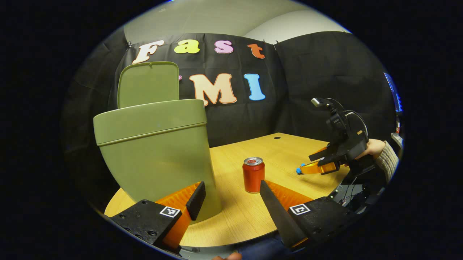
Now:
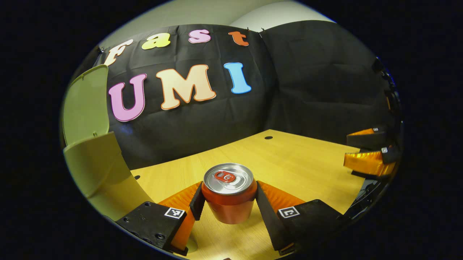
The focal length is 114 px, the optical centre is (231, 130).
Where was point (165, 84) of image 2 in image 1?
[197, 87]
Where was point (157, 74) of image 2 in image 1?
[190, 77]
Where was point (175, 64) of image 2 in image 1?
[204, 70]
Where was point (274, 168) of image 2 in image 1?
[280, 156]
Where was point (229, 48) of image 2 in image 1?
[248, 59]
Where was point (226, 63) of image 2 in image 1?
[245, 73]
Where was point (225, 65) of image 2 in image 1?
[244, 75]
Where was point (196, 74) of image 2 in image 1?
[222, 81]
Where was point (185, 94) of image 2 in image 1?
[212, 96]
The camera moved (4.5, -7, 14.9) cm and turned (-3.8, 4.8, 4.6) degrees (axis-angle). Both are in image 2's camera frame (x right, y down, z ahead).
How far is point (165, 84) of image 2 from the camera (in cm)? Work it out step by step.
Same point in image 1: (197, 87)
Lens distortion: too large to triangulate
Depth by eye: about 51.7 cm
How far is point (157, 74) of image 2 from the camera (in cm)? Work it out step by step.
Same point in image 1: (190, 77)
Lens distortion: too large to triangulate
Depth by eye: about 48.4 cm
